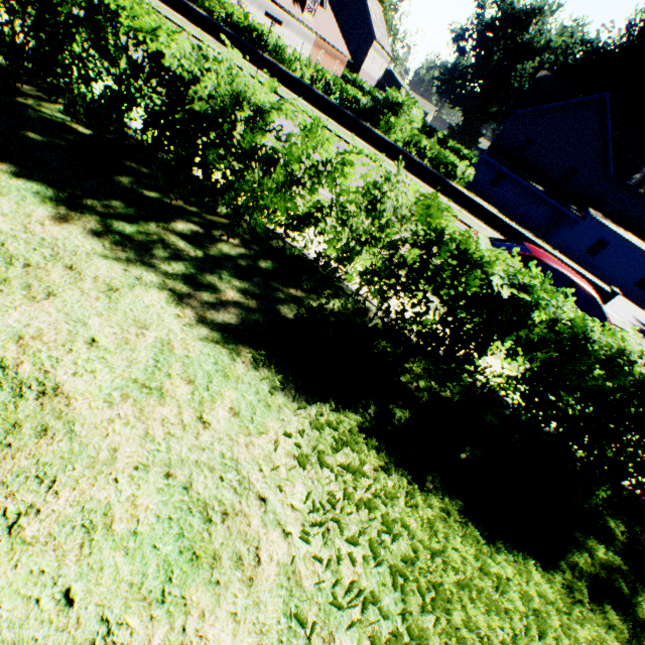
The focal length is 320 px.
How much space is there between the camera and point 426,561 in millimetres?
2547

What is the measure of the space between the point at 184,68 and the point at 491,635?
19.0 feet

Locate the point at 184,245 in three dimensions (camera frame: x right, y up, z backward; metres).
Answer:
(-1.69, 0.95, -3.97)

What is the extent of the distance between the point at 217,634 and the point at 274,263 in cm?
387

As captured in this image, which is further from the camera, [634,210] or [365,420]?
[634,210]

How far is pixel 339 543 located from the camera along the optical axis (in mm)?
2359

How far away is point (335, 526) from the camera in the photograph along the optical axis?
2.37 meters

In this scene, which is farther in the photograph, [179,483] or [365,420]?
[365,420]

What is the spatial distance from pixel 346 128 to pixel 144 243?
58.7 feet

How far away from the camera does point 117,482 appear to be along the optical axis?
1.99 meters

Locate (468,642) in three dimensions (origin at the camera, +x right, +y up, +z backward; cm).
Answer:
(101, -222, -224)

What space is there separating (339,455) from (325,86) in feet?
69.2

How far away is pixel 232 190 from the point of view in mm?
4457

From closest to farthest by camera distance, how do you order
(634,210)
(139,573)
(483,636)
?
(139,573), (483,636), (634,210)

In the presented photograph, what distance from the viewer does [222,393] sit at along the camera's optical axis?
2.77 metres

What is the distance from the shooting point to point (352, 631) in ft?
6.64

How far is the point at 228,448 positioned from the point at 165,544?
2.27 feet

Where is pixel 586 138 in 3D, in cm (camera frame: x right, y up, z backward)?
(2381, 1662, -2914)

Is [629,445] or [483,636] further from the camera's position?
[629,445]

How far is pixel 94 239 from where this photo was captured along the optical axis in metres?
3.33

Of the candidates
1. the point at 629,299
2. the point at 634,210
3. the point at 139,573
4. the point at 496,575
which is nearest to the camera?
the point at 139,573

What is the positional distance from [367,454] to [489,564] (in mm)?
1376

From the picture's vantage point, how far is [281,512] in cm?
232
